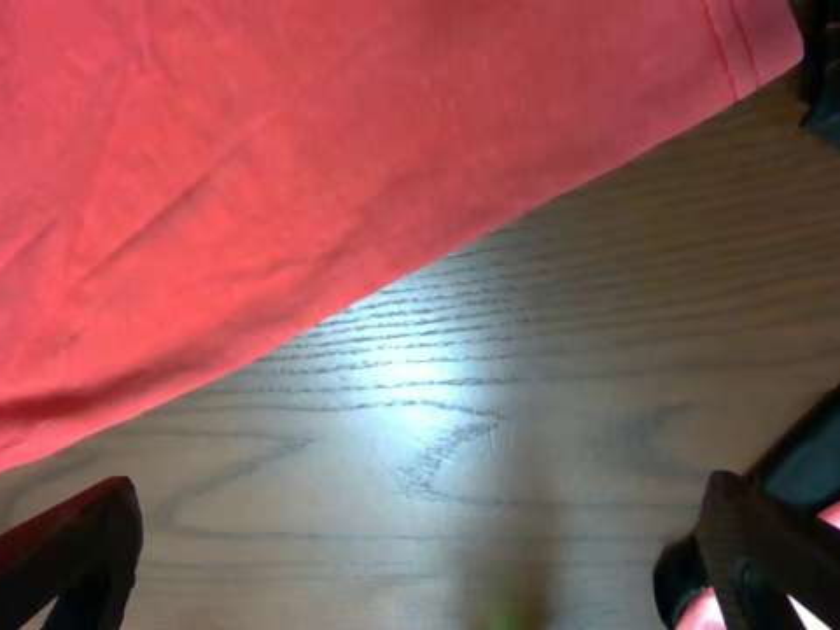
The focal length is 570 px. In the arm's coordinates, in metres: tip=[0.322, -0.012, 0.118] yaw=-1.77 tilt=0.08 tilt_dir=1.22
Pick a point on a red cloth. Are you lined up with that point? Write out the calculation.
Red cloth: pixel (165, 168)
Spot straight below the gripper: (445, 264)
Gap right in the image ≈ -0.104 m
Gap up in the image ≈ 0.034 m
Image right, in the arm's axes = (cos(yaw), sin(yaw)) = (cos(-1.77), sin(-1.77)) = (-0.198, -0.980)
Image up, in the arm's axes = (-sin(yaw), cos(yaw)) = (0.980, -0.198)
Move = gap right * image right + gap up * image up = -0.104 * (-0.198, -0.980) + 0.034 * (0.980, -0.198) = (0.054, 0.095) m
New position = tip + move = (0.322, -0.012) + (0.054, 0.095) = (0.376, 0.083) m
Distance to move = sqrt(0.054^2 + 0.095^2) = 0.109 m
Lined up (within 0.02 m)? 0.109 >= 0.02, so no
